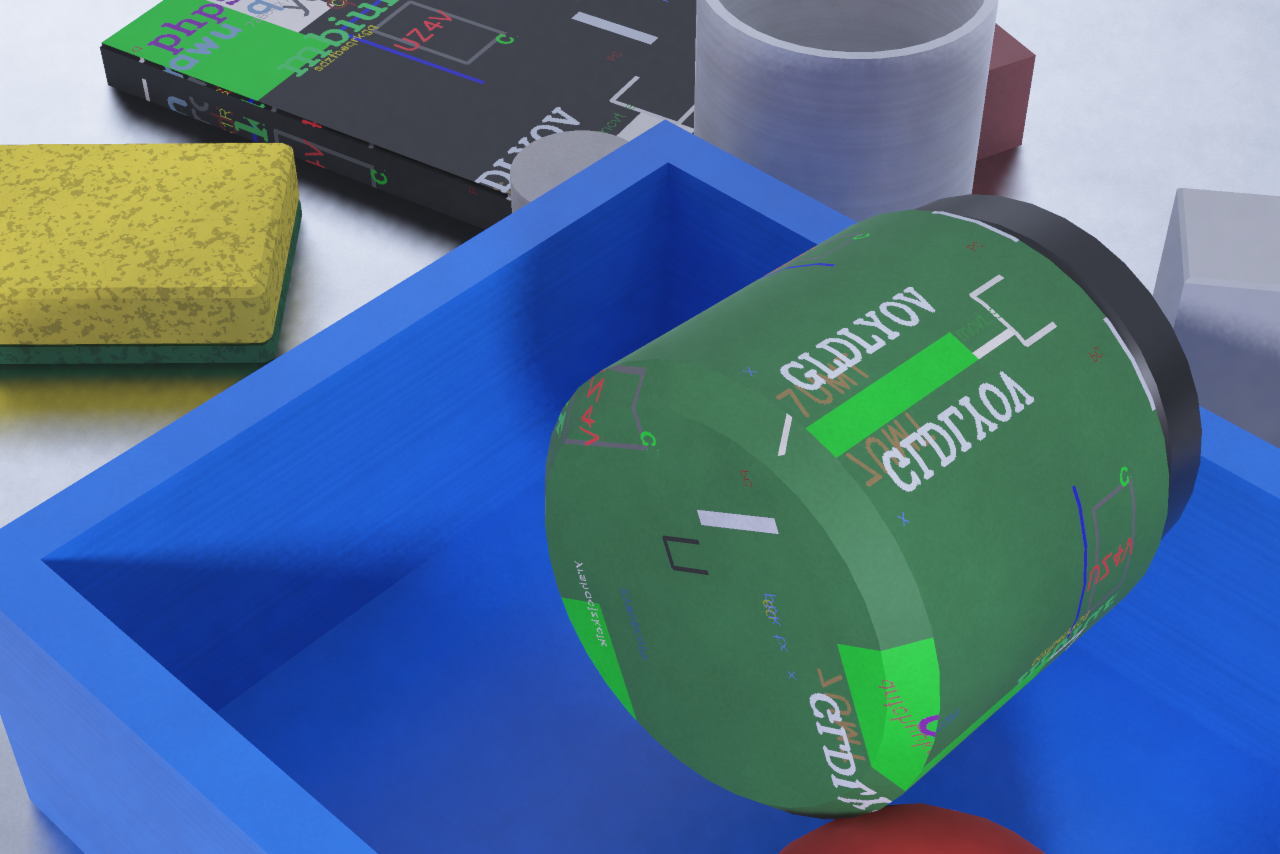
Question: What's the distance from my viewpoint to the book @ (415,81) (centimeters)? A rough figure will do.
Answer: 60 cm

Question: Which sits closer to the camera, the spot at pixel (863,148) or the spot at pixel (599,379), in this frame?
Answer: the spot at pixel (599,379)

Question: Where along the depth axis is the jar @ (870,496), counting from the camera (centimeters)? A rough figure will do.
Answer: 31 cm

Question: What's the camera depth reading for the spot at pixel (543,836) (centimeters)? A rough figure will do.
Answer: 42 cm

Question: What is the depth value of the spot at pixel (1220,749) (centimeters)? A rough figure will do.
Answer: 44 cm

